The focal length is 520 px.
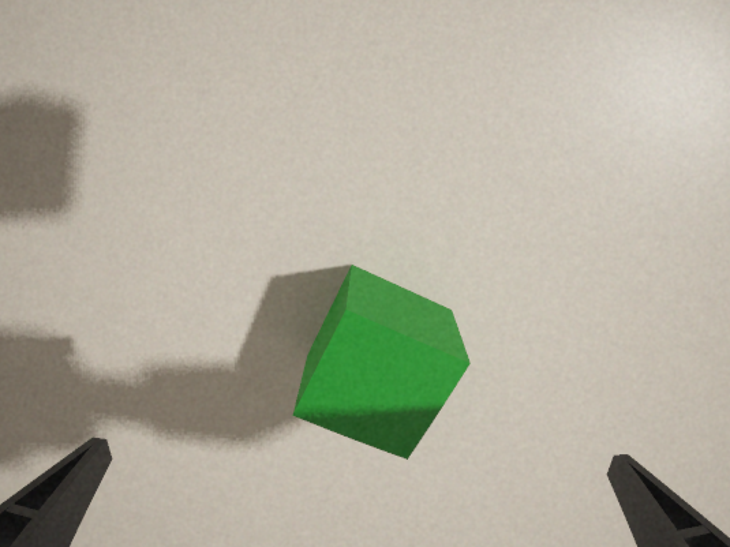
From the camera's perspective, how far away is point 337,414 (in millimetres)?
110

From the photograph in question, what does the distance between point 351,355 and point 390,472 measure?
6.5cm

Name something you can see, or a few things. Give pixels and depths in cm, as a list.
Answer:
- cube (381, 364): 10.6 cm

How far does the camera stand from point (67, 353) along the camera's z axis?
140mm

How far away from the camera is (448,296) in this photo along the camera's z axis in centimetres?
13.1

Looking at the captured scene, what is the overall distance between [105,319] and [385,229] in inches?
3.30

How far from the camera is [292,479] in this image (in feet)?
0.500

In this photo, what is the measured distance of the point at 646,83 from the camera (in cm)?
11.2

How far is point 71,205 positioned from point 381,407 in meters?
0.097

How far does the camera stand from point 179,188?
12.3cm

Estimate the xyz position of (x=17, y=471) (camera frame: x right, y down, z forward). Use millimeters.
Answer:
(-135, 76, 158)

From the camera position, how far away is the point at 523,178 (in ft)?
0.396

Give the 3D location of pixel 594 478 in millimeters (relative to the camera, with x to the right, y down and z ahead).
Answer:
(77, 69, 152)

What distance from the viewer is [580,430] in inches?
5.72
